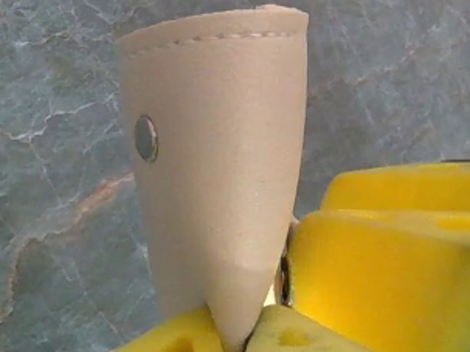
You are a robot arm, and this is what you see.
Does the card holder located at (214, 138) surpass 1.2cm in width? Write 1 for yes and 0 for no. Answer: 1
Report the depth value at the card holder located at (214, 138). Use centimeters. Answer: Close to 8.1cm.
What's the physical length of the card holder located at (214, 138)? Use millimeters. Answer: Best guess, 42mm.
